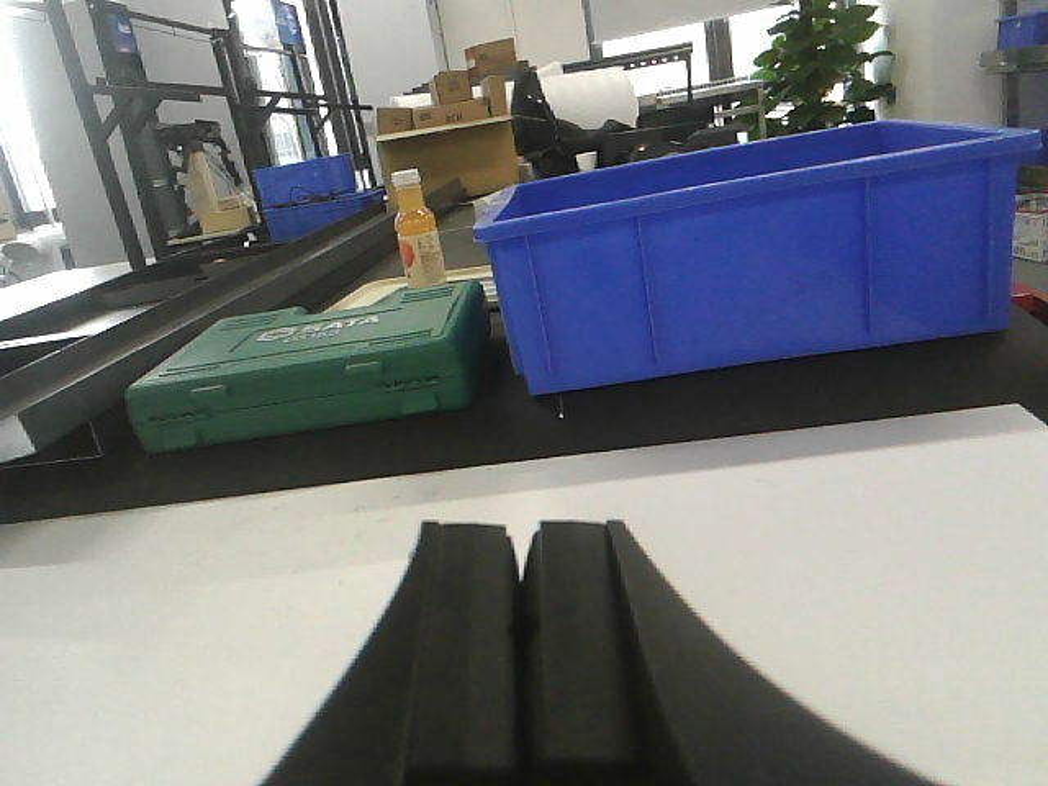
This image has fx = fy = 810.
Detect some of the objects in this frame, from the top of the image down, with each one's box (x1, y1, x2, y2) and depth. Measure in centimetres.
1. cardboard box: [413, 98, 490, 129]; 267.9 cm
2. blue plastic bin: [475, 121, 1041, 395]; 69.8 cm
3. orange bottle: [391, 169, 447, 288]; 121.1 cm
4. green plastic tool case: [126, 282, 490, 452]; 76.8 cm

